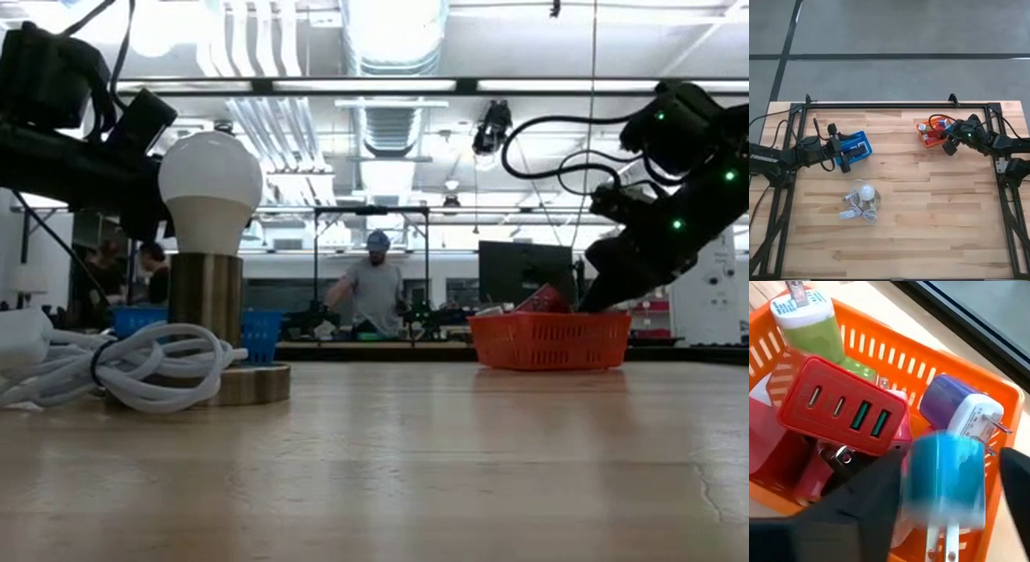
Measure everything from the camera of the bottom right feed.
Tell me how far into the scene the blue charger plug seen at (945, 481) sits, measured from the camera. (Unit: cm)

approx. 10.5 cm

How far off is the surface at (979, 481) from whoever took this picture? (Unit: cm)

approx. 11.0 cm

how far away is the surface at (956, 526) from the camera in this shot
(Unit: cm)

approx. 10.3 cm

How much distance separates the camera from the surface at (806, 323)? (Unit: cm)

approx. 14.5 cm

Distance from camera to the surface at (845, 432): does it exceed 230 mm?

no

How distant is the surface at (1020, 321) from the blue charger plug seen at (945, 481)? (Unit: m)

approx. 1.934 m

